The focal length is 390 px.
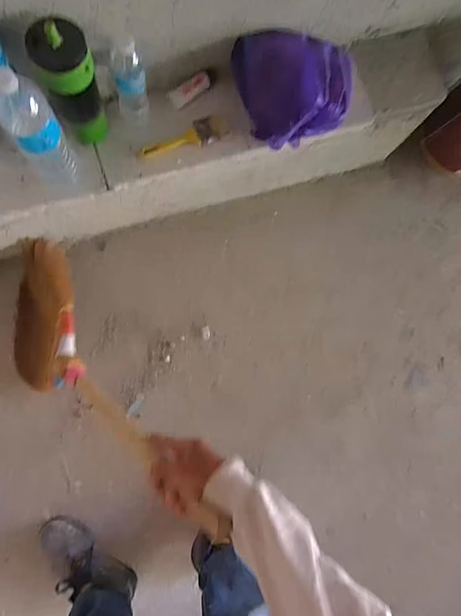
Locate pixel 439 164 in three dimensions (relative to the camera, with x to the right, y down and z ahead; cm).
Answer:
(61.5, -42.1, 114.8)

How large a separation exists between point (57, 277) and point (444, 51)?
1.040 m

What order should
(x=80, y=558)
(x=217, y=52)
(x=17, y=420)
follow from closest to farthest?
(x=217, y=52)
(x=80, y=558)
(x=17, y=420)

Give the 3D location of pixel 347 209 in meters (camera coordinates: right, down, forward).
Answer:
(0.338, -0.284, 1.123)

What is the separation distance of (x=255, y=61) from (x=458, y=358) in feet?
3.122

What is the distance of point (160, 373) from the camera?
1.004 m

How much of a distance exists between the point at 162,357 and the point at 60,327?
27.1 cm

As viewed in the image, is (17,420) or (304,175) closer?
(17,420)

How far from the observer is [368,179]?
1134mm

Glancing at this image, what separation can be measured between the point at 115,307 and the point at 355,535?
34.22 inches

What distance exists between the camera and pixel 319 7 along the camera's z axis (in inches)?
29.20

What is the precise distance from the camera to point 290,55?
2.402 ft

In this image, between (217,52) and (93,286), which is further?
(93,286)

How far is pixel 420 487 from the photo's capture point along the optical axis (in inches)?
42.06

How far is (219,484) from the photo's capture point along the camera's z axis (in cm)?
41.7

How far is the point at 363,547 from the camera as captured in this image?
40.40 inches

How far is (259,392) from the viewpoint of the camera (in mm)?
1053

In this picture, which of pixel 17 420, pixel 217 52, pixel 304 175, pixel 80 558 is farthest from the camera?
pixel 304 175

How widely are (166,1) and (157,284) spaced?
1.982 feet

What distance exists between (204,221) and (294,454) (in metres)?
0.672

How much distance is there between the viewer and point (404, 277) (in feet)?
3.756

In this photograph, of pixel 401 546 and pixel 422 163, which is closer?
pixel 401 546

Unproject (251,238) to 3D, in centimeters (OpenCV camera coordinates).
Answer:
(5.8, -19.3, 107.7)
